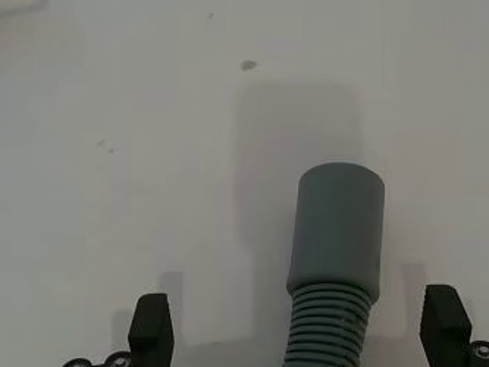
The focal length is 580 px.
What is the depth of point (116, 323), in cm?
17.2
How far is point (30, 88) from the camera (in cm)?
20.1
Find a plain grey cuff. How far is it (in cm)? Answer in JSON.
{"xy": [338, 232], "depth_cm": 15.1}
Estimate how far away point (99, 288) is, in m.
0.176
